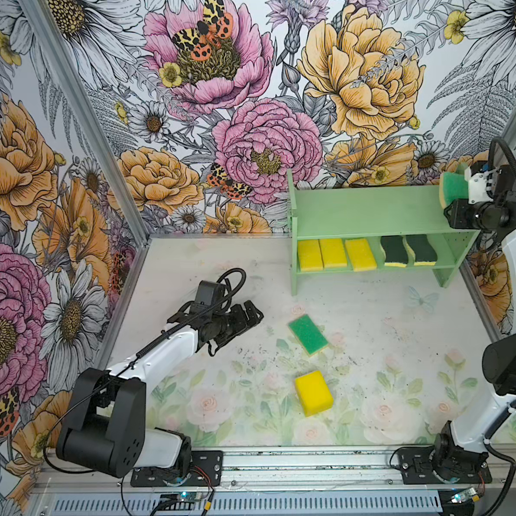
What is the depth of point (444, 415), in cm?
83.7
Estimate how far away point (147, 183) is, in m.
1.114
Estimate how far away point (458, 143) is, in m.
1.015
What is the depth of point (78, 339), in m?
0.894
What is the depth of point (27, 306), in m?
0.723
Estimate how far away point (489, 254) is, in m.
1.097
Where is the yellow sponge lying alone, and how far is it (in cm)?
(315, 396), 83.3 cm
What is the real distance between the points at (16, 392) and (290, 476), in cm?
61.5
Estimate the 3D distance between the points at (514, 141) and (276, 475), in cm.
111.0
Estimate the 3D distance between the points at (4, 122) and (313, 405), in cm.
90.4
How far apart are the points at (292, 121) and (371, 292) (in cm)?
58.8
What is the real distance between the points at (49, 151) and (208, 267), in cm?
54.3
